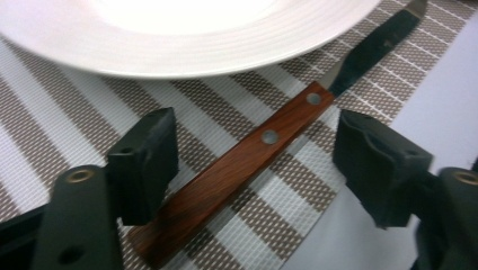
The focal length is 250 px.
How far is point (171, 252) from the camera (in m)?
0.079
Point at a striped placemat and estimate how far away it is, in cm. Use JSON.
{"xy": [70, 109], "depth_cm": 11.8}
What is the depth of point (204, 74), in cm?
8.2
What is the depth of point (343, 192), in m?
0.101
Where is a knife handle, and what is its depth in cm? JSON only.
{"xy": [160, 239], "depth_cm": 8.1}
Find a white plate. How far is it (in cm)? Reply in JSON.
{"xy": [134, 38], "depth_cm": 10.2}
